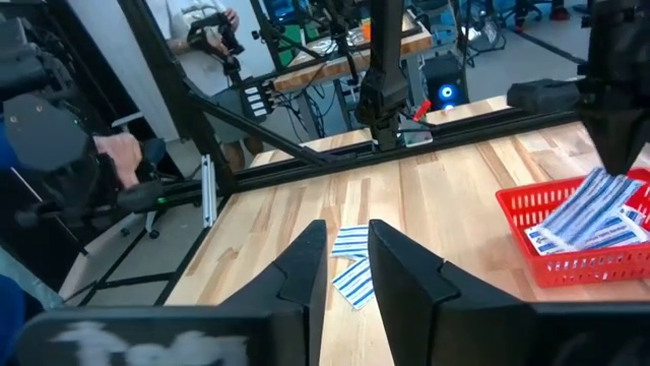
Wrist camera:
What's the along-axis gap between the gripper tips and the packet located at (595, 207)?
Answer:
22.2 centimeters
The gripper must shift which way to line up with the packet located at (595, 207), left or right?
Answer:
right
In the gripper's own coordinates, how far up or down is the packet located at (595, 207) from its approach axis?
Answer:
9.5 centimeters down
